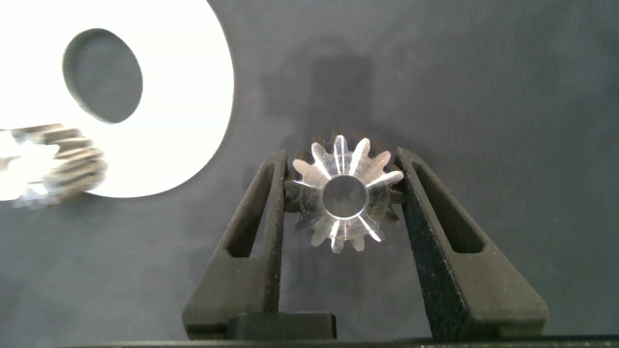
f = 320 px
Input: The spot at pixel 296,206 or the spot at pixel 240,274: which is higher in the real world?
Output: The spot at pixel 240,274
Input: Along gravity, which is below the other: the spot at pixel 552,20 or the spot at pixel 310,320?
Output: The spot at pixel 552,20
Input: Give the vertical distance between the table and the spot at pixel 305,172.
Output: 0.076 metres
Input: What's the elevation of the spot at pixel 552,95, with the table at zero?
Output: 0.000 metres
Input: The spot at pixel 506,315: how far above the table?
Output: 0.123 metres
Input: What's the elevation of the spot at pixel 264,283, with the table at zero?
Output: 0.118 metres
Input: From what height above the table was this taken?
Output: 0.176 metres
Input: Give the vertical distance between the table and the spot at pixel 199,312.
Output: 0.125 metres
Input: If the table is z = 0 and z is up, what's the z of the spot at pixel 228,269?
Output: 0.115 metres
